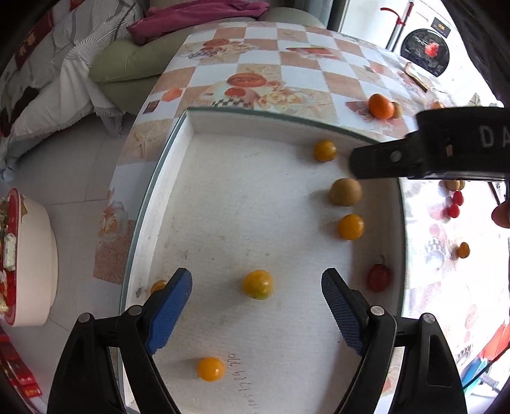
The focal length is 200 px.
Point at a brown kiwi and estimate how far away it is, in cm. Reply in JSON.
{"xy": [345, 191], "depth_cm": 15.1}
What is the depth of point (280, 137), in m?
0.178
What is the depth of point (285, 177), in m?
0.172
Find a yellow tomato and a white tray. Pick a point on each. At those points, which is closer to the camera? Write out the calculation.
Yellow tomato: pixel (258, 284), depth ≈ 12.5 cm
White tray: pixel (166, 178), depth ≈ 15.4 cm
Comparison: 12.5 < 15.4
Answer: yellow tomato
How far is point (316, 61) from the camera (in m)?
0.245
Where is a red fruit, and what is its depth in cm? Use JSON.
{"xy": [378, 278], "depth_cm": 13.2}
